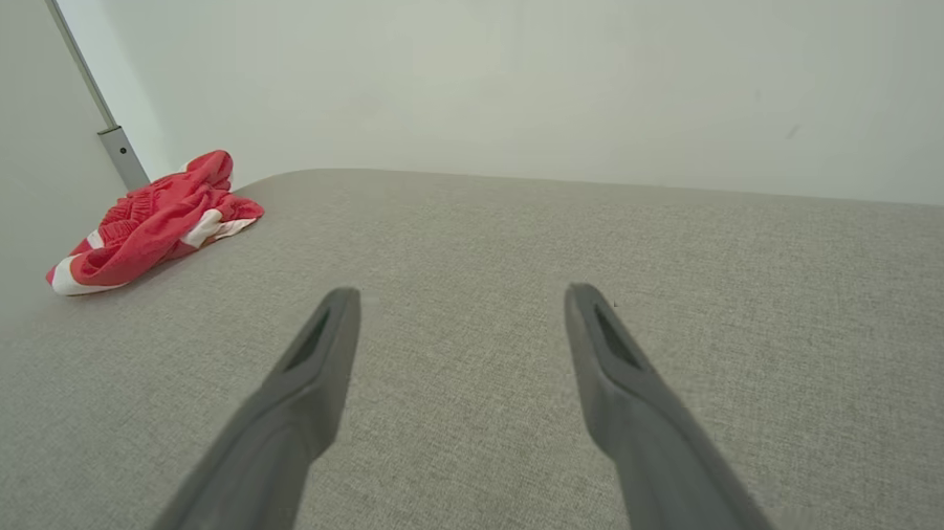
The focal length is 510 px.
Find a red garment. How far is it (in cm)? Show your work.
Location: (183, 213)
Endpoints: (48, 282), (230, 188)
Apparent size = √((230 − 48)² + (282 − 188)²) = 205 px
Real size ≈ 17.3 cm
Distance from the camera = focal length × real size / apparent size = 510 × 17.3 / 205 = 43.0 cm
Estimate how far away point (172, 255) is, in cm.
41.9
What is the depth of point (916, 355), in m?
0.198
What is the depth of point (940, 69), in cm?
40.3
